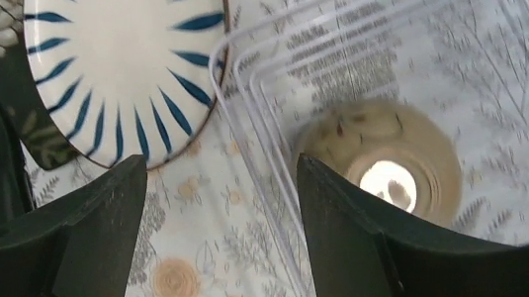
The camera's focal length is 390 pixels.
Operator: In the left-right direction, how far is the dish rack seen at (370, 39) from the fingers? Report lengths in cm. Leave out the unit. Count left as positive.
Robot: -11.6
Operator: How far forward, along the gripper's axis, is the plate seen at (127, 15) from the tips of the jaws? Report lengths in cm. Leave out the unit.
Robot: 14.5
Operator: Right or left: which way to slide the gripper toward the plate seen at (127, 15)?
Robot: left
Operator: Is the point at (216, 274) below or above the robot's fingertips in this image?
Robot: below
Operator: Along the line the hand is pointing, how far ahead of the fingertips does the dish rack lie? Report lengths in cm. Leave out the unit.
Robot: 16.1
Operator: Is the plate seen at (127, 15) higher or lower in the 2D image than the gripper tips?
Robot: higher
